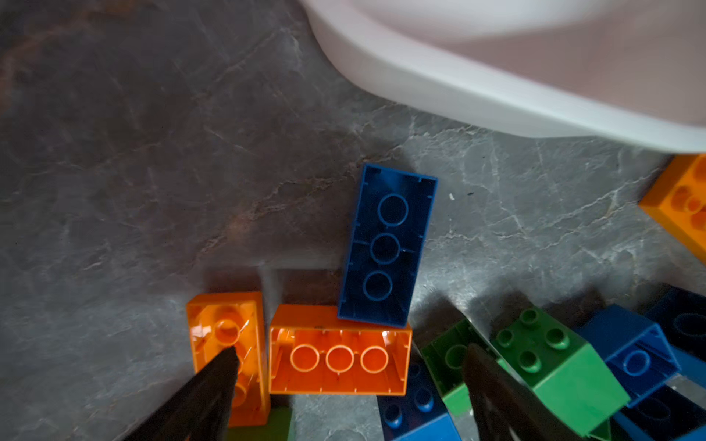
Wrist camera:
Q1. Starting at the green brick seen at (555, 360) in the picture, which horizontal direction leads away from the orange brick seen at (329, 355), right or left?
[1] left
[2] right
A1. 2

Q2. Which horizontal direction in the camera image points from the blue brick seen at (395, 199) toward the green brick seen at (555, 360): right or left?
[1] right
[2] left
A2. 1

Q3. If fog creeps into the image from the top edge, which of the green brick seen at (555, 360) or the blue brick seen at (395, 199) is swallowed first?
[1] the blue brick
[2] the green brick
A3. 1

